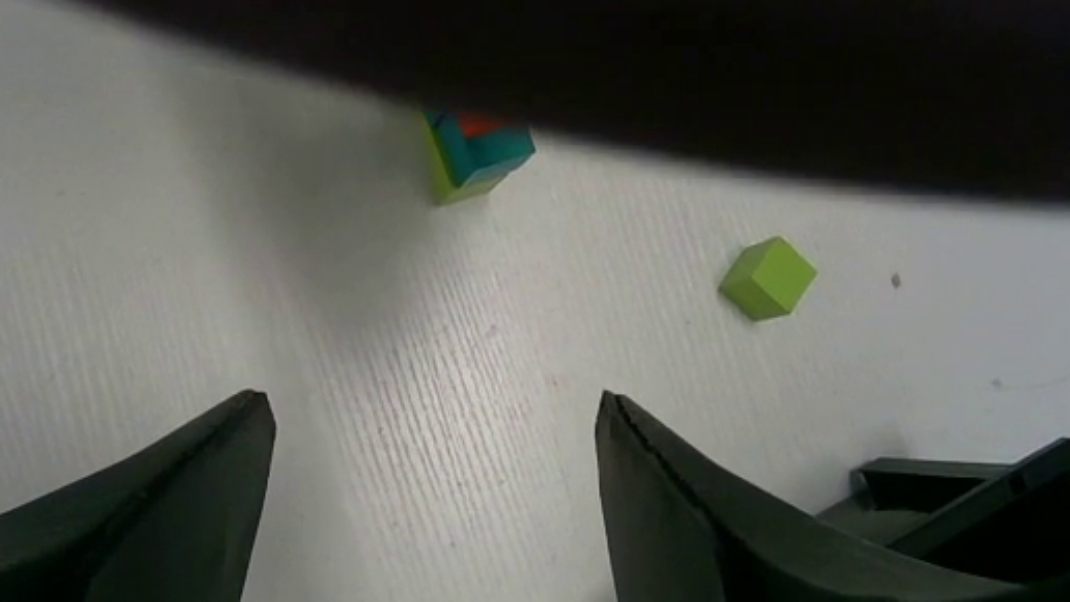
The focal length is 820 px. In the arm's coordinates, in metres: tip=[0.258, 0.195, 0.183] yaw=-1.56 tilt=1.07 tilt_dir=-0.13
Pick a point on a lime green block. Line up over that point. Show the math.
Lime green block: at (768, 279)
Going straight down, the gripper lands at: (337, 436)
Offset right in the image ≈ 0.174 m
Offset up in the image ≈ 0.068 m
Image right, in the arm's axes = (cos(yaw), sin(yaw)) = (cos(-1.56), sin(-1.56)) = (0.011, -1.000)
Image up, in the arm's axes = (-sin(yaw), cos(yaw)) = (1.000, 0.011)
Move = offset right × image right + offset up × image up = 0.174 × (0.011, -1.000) + 0.068 × (1.000, 0.011) = (0.070, -0.173) m
New position = tip + move = (0.258, 0.195) + (0.070, -0.173) = (0.328, 0.022) m
Distance to move = √(0.070² + (-0.173)²) = 0.187 m
Lined up before moving (within 0.02 m)? 0.187 ≥ 0.02, so no
